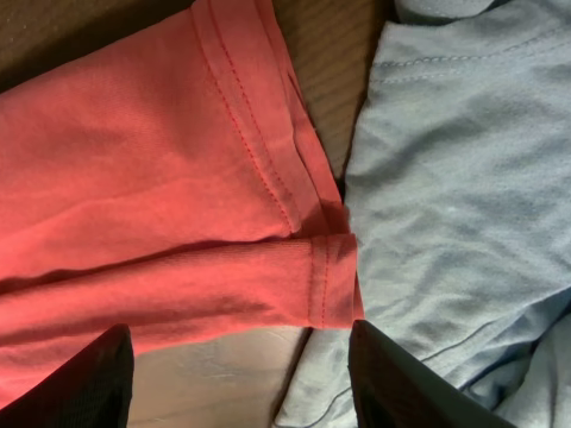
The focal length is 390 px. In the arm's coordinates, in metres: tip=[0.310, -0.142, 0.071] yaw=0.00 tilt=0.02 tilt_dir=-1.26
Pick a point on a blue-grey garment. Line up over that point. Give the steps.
Blue-grey garment: at (485, 167)
Going straight down, the gripper lands at: (237, 223)
Offset right in the image ≈ 0.097 m
Offset up in the image ≈ 0.024 m
Image right, in the arm's axes = (cos(yaw), sin(yaw)) = (cos(0.00), sin(0.00)) = (1.000, 0.000)
Image up, in the arm's axes = (-sin(yaw), cos(yaw)) = (0.000, 1.000)
Move = offset right · image right + offset up · image up = 0.097 · (1.000, 0.000) + 0.024 · (0.000, 1.000) = (0.097, 0.024) m
Target = tip + move = (0.310, -0.142) + (0.097, 0.024) = (0.407, -0.118) m
Distance to move = √(0.097² + 0.024²) = 0.100 m
Lined up to begin with (within 0.02 m)? 0.100 ≥ 0.02, so no
